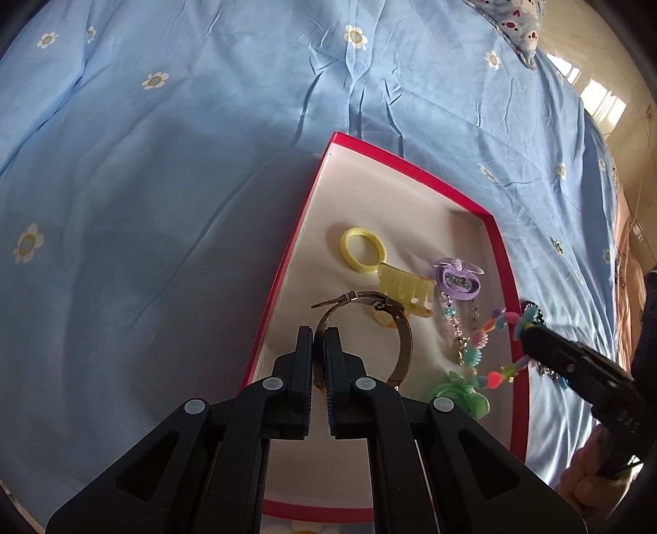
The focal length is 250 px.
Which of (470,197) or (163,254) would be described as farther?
(470,197)

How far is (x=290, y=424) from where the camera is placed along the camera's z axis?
2.61 inches

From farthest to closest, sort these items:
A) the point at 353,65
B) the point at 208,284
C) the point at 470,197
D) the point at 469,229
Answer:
the point at 353,65 > the point at 470,197 > the point at 469,229 > the point at 208,284

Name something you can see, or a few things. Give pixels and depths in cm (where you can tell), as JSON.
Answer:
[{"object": "red-rimmed box", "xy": [498, 246], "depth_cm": 22.7}, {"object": "mesh bangle", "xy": [405, 341]}]

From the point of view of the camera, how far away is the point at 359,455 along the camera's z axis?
0.113m

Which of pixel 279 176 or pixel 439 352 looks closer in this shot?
pixel 439 352

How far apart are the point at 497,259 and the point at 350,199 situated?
0.173 metres

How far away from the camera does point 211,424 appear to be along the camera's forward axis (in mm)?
62

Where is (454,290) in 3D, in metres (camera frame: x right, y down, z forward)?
(0.111, 0.016, 0.182)

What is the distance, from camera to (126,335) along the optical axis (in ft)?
0.369

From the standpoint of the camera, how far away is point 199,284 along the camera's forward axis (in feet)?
0.453

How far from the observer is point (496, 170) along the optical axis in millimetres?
367

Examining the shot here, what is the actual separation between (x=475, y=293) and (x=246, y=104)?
1.151ft

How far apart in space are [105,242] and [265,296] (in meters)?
0.135

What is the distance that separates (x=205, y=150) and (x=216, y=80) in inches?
7.52

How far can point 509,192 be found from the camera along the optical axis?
357 mm

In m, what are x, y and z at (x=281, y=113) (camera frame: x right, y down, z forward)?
(-0.047, -0.209, 0.292)

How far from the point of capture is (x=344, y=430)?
6.6 cm
